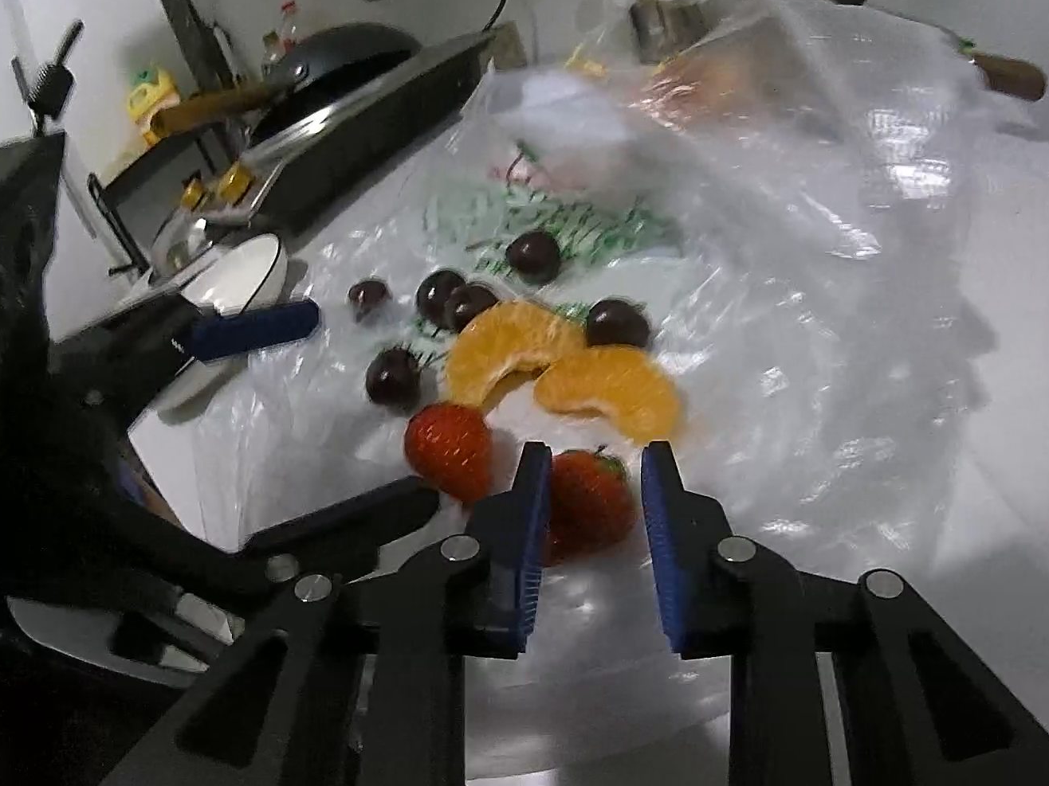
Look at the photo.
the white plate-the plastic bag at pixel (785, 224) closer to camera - The plastic bag
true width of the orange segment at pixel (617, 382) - 2.5 centimeters
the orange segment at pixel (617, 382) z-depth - 16.6 centimeters
